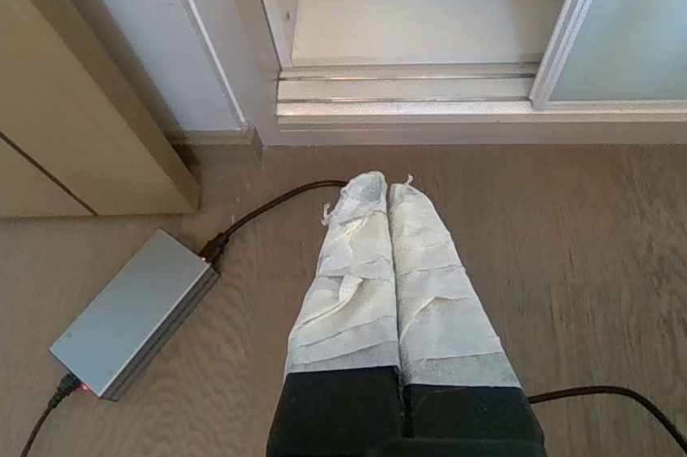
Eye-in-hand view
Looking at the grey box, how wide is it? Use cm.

The width across the grey box works out to 10.7 cm.

